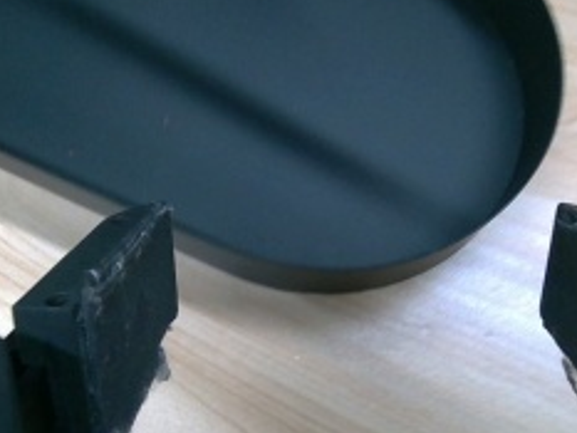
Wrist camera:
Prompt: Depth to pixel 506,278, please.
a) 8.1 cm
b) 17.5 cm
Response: b

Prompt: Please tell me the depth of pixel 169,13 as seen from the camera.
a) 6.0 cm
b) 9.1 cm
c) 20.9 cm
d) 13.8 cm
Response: c

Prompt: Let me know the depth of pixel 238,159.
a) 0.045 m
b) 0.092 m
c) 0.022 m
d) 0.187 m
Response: d

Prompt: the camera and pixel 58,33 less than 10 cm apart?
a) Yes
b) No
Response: b

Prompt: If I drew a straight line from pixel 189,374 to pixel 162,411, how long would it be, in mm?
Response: 13 mm.

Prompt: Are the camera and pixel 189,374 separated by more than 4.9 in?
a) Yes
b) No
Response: a

